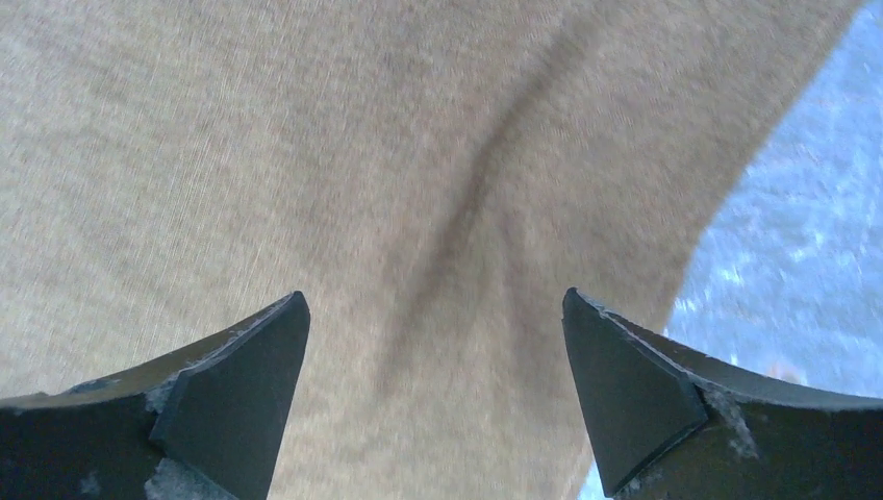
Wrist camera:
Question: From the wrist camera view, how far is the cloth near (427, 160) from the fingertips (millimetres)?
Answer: ~74 millimeters

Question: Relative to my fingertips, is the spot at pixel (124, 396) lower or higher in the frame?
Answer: lower

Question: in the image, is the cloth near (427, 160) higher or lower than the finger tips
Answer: higher

